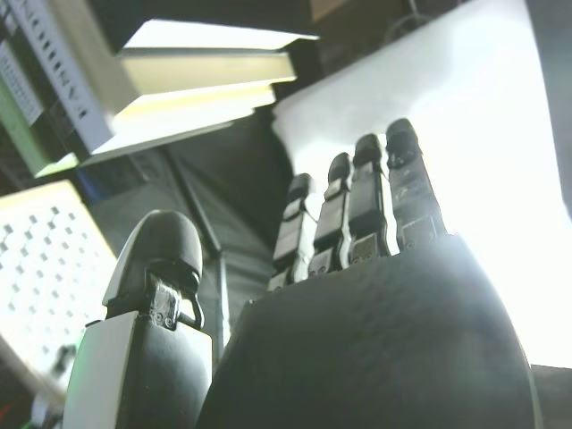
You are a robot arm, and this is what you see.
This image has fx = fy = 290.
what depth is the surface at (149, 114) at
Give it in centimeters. 19 centimeters
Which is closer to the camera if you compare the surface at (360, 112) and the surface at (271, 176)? the surface at (360, 112)
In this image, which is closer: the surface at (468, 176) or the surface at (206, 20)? the surface at (206, 20)
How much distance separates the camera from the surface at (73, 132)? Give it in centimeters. 19 centimeters
